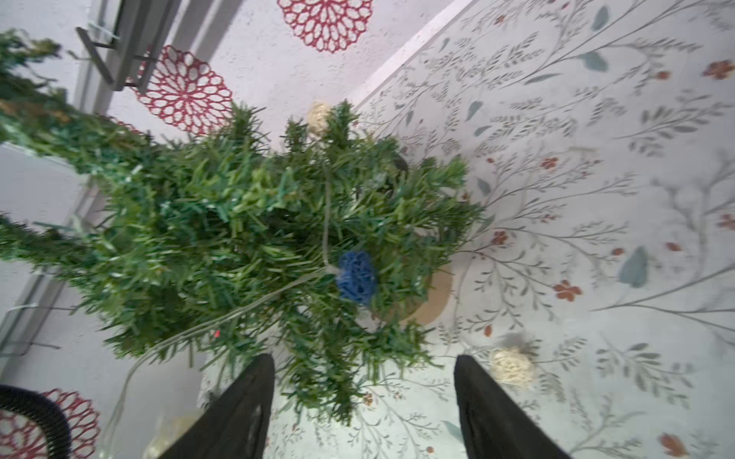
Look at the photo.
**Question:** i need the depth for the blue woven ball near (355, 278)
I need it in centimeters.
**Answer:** around 17.1 centimeters

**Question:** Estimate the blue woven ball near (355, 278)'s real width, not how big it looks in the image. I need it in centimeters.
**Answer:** around 2.8 centimeters

